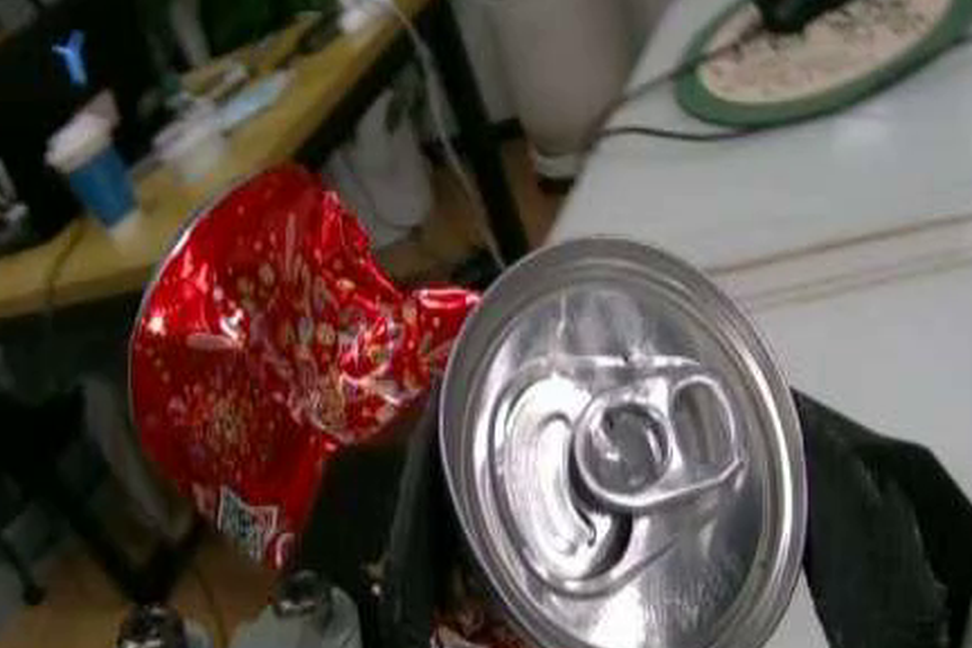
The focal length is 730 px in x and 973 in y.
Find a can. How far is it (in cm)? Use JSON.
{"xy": [619, 435], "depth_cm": 11.2}
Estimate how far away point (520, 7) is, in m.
2.060
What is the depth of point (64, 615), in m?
1.901
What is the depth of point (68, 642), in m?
1.819
